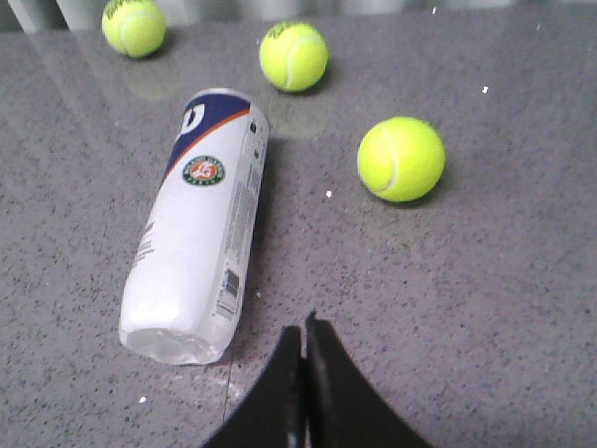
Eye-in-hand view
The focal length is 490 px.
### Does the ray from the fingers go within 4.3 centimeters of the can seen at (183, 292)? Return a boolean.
false

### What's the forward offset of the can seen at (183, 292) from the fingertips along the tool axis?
Roughly 151 millimeters.

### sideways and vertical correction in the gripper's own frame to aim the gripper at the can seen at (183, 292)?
70 millimeters left; 63 millimeters down.

